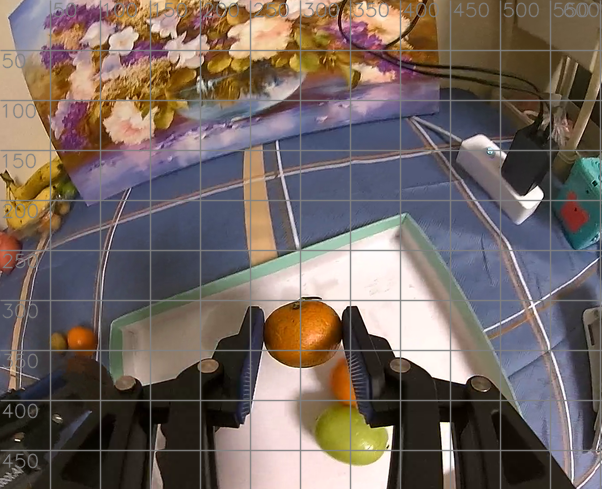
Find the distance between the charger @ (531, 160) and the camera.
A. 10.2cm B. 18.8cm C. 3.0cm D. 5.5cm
B.
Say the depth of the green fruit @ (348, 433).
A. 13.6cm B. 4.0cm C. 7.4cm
A.
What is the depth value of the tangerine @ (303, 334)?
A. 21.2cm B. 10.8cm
B.
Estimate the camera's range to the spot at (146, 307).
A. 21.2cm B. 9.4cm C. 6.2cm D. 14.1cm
A.
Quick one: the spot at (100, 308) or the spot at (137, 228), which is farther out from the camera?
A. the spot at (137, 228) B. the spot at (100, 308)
A.
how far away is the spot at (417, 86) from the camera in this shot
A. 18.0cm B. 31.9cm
B.
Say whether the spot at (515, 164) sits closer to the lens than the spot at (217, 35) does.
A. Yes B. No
A.
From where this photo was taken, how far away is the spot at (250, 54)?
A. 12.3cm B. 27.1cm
B.
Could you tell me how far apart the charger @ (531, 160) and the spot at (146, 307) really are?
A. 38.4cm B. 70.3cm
A.
